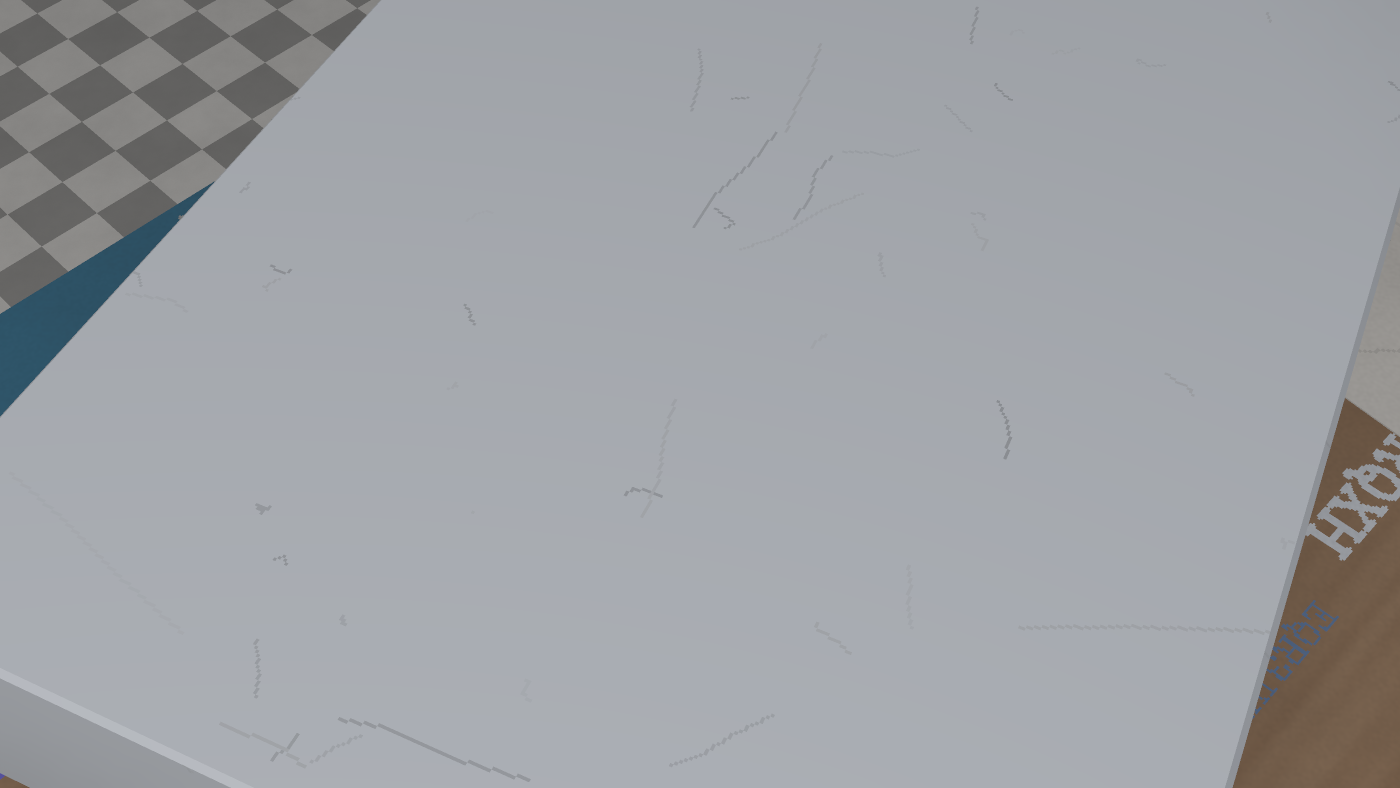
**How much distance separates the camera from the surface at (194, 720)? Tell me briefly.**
Around 176 millimeters.

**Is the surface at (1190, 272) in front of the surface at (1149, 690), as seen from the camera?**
nope

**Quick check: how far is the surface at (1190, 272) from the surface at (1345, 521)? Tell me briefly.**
Around 52 millimeters, point to point.

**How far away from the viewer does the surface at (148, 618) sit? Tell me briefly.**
About 183 millimeters from the camera.

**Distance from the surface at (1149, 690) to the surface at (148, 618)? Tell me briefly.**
Somewhere around 110 millimeters.

